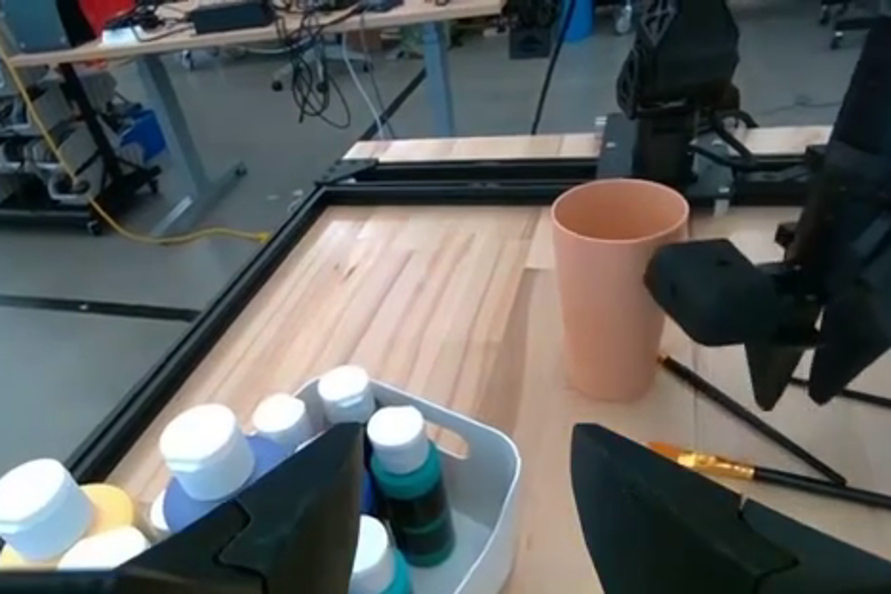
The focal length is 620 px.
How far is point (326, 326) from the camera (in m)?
0.538
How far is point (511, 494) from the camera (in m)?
0.283
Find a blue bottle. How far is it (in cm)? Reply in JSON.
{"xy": [406, 463], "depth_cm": 29.2}
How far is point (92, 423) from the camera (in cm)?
182.9
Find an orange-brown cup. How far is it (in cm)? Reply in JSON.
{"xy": [619, 216], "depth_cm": 38.6}
